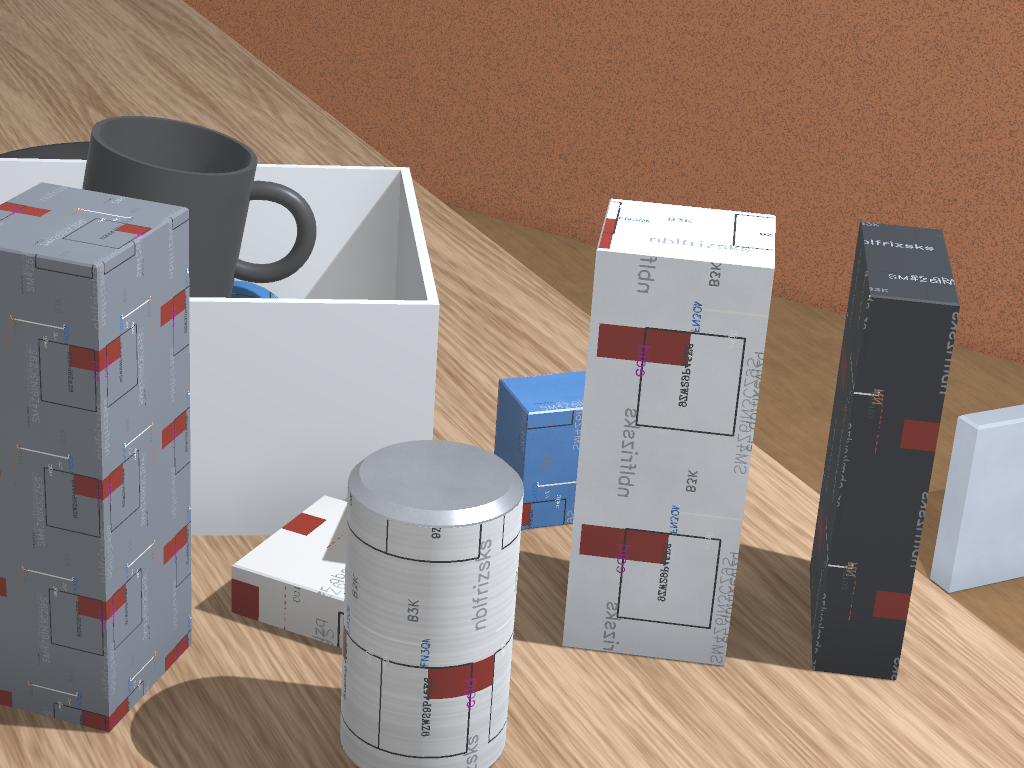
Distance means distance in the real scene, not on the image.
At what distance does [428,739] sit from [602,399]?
159mm

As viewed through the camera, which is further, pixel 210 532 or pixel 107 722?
pixel 210 532

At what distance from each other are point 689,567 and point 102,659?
247 millimetres

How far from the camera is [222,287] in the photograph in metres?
0.98

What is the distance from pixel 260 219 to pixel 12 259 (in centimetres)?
37.0

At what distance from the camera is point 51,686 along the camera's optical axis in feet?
2.52

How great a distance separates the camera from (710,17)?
348.8 centimetres

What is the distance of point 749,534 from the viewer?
0.95 meters

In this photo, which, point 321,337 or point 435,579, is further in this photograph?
point 321,337

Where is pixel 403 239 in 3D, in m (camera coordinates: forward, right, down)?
(1.035, -0.058, -0.077)

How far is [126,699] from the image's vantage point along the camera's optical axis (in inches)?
30.61

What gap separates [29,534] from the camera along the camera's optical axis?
742 mm

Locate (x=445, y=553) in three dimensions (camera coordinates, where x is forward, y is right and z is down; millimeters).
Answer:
(701, -24, 62)

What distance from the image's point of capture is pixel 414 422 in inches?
35.70

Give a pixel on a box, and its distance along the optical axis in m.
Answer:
(93, 451), 0.718 m

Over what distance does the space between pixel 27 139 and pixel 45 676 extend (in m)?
0.77

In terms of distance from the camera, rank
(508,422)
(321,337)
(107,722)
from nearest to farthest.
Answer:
(107,722)
(321,337)
(508,422)

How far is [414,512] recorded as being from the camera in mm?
698
